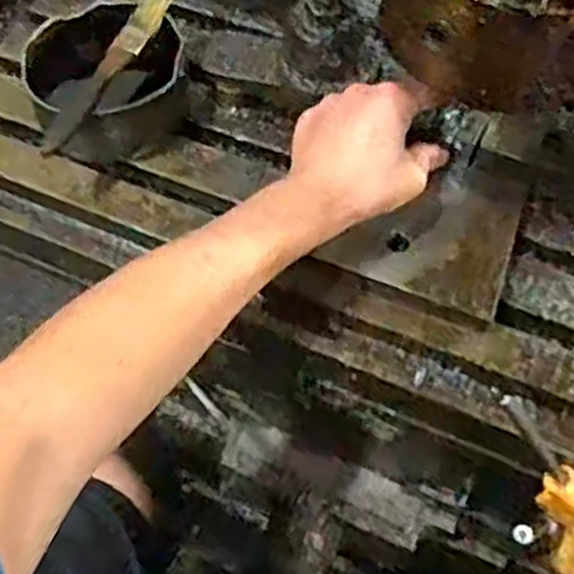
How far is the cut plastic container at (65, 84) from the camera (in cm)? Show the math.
Endpoints: (102, 1), (102, 167)
Physical span ~ 11.4 cm
Apparent span = 167 - 1 = 166 px
Focal length ~ 840 px
Distance = focal length * physical span / apparent span = 840 * 11.4 / 166 = 57.7 cm
